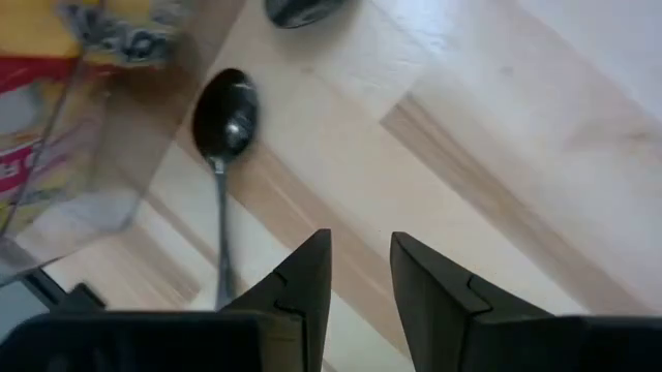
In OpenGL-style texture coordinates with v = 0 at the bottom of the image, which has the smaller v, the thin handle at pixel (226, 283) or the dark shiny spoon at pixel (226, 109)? The thin handle.
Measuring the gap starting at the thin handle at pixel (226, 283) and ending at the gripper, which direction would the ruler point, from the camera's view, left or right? Right.
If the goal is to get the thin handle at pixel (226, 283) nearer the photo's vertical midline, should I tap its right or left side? Left.
